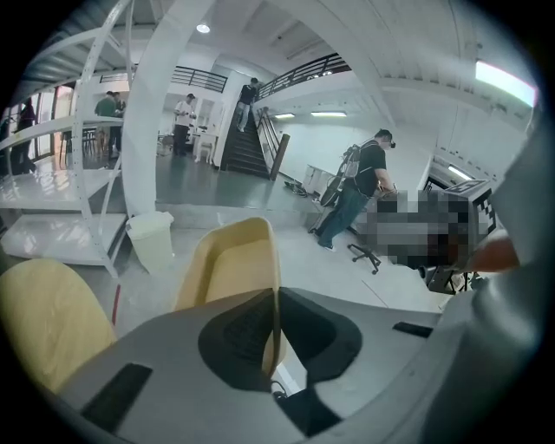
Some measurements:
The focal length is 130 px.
Work out how far the point at (168, 257) is from the camera's viewpoint. (in metres) Reply in plain English.
Answer: I'd estimate 0.8 m.
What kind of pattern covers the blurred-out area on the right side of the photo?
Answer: It is covered by a pattern of blocky, pixelated squares in dark and grey tones.
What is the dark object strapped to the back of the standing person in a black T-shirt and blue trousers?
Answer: It is a backpack.
Checking: how far is the point at (173, 243) from my camera right now? (in metres) Reply in plain English.
Answer: Its depth is about 1.1 m.
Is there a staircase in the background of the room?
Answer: Yes, there is.
Tell me the distance between the point at (310, 128) and the person at (355, 195). (in metres) Reply in plain English.
Answer: That's roughly 3.9 m.
